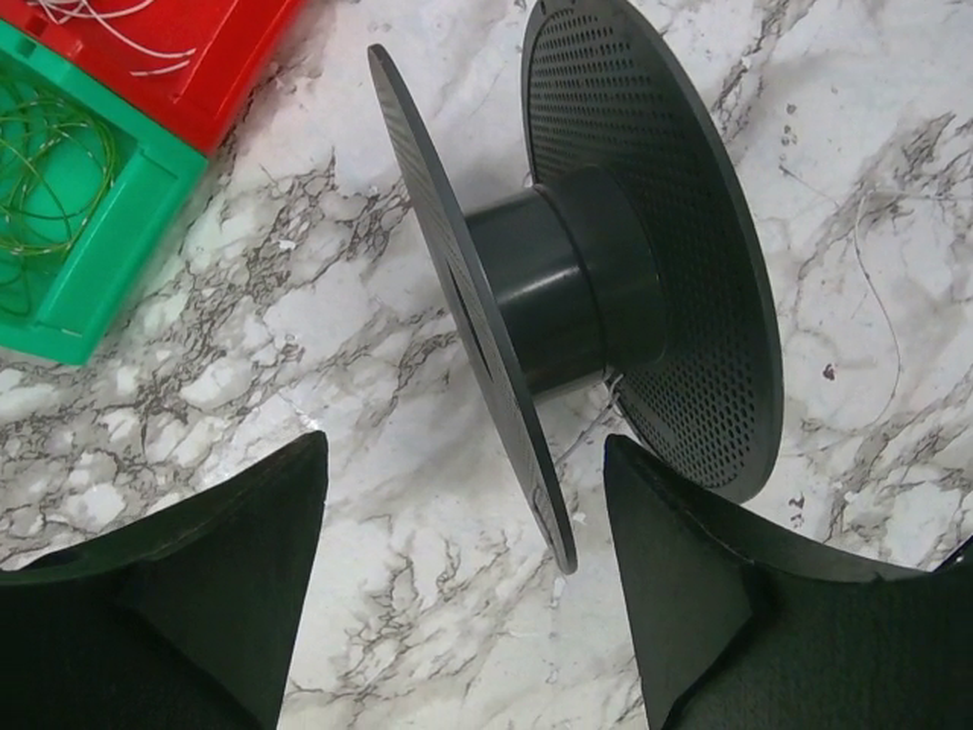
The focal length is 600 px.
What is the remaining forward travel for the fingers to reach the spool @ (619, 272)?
2.6 inches
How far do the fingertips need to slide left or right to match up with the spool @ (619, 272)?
1.9 inches right
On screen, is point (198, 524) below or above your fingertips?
below
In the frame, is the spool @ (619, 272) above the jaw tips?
yes
